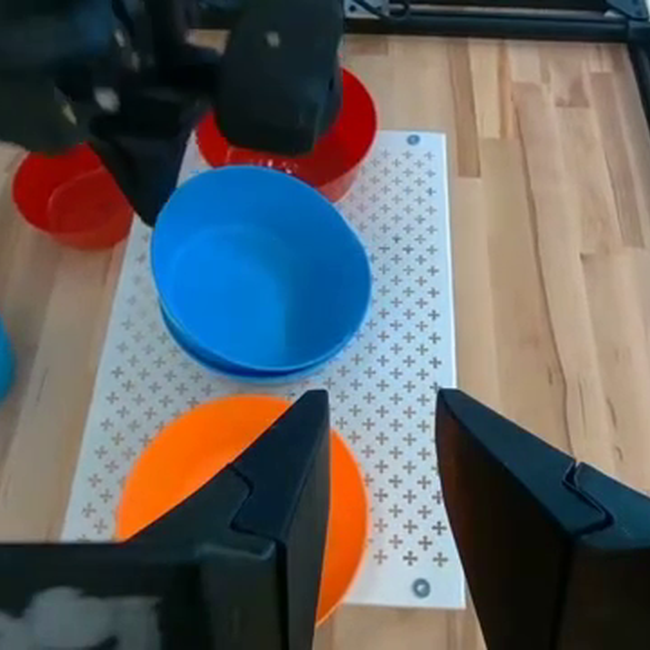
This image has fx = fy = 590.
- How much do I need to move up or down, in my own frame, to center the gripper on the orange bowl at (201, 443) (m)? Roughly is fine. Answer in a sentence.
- To line the gripper up with the orange bowl at (201, 443) in its own frame, it must move 0.11 m down.
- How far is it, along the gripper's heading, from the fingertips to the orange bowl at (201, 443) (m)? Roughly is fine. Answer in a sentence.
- The gripper's remaining advance to be level with the orange bowl at (201, 443) is 0.17 m.
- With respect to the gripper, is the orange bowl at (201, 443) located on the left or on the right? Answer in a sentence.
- Horizontally, the orange bowl at (201, 443) is offset from the gripper to the left.
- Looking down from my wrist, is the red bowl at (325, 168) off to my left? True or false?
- true
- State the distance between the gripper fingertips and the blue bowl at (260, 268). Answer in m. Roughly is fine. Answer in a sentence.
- From the end effector fingertips to the blue bowl at (260, 268) it is 0.27 m.
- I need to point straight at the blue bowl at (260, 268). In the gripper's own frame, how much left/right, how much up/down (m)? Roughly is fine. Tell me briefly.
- The gripper should go 0.06 m left and 0.04 m down.
